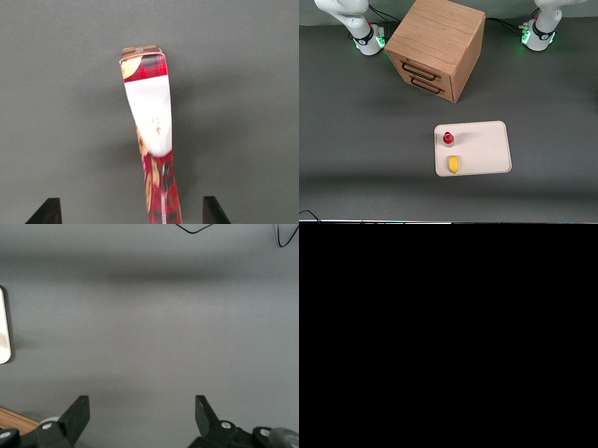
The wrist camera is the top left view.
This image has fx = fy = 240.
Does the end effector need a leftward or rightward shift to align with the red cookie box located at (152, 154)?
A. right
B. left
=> A. right
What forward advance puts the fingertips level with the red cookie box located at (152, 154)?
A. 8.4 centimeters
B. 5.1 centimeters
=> A. 8.4 centimeters
